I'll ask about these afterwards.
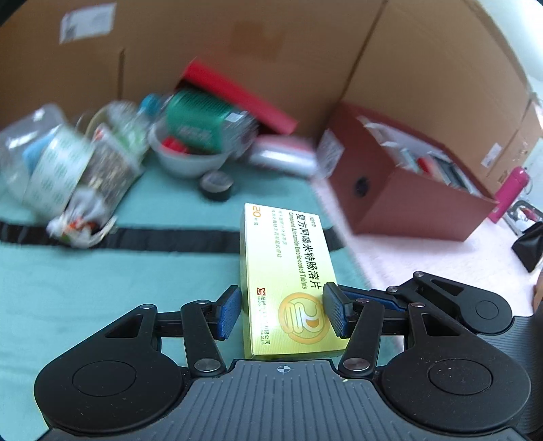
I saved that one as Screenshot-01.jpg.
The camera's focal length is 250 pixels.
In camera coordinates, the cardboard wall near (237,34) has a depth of 9.9 inches.
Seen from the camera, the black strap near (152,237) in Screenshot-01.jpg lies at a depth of 8.8 inches.
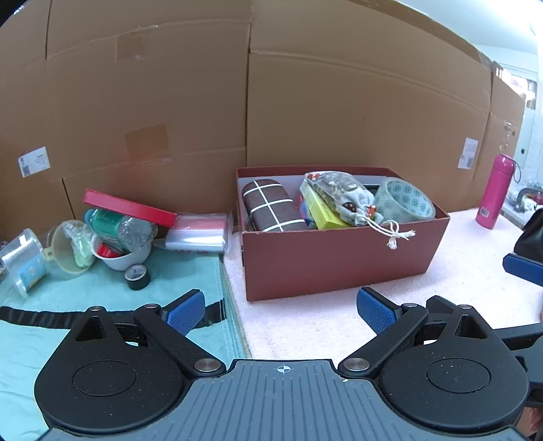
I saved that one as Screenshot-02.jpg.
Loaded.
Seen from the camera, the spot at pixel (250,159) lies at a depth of 16.3 inches.
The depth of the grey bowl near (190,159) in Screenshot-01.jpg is 10.3 inches.
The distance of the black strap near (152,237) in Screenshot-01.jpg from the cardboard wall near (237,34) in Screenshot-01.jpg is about 10.7 inches.
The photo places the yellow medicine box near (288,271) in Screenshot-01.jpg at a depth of 6.2 inches.
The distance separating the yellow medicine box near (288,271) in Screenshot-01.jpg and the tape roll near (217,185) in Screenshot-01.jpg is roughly 6.5 inches.
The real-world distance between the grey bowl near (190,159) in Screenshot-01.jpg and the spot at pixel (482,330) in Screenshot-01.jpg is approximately 12.1 inches.
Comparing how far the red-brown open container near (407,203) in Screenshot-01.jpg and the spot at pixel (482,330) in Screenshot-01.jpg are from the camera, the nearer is the spot at pixel (482,330) in Screenshot-01.jpg.
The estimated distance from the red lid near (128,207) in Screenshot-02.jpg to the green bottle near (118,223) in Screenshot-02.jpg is 1.1 inches.
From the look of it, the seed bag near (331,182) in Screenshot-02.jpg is 13.5 inches from the camera.
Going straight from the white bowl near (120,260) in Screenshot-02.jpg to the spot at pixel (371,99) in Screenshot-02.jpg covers 19.7 inches.
